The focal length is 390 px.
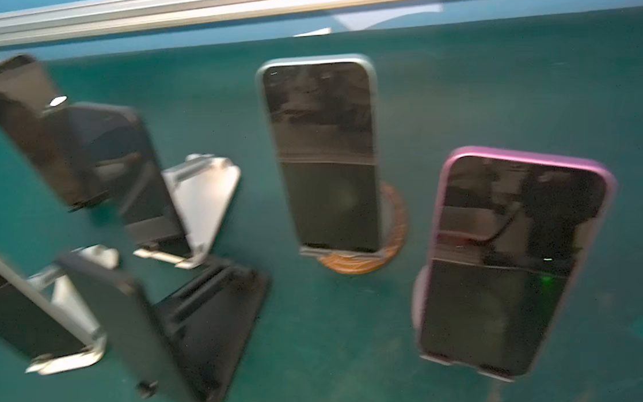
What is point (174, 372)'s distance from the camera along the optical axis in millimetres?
268

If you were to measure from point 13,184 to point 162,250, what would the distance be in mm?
298

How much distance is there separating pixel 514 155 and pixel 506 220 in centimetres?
3.2

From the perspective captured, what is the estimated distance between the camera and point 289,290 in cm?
35.0

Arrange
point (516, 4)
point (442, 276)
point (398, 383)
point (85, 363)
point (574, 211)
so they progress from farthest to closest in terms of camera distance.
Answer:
1. point (516, 4)
2. point (85, 363)
3. point (398, 383)
4. point (442, 276)
5. point (574, 211)

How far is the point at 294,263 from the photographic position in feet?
1.188

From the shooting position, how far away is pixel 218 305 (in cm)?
35.0

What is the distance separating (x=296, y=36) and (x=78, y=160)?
0.301 metres

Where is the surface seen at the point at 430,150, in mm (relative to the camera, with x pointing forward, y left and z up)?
(385, -107, 46)

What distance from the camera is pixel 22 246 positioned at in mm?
453

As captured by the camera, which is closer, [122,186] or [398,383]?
[398,383]

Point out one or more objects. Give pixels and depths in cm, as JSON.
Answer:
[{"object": "pink-cased phone", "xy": [515, 261], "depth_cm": 20.4}]

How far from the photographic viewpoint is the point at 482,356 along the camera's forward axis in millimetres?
247

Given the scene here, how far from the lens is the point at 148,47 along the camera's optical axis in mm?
585

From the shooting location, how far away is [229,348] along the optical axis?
32.9 centimetres

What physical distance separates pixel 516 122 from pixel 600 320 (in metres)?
0.179

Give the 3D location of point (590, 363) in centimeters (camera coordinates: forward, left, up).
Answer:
(27.3, -18.9, -10.7)

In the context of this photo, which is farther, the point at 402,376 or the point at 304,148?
the point at 402,376
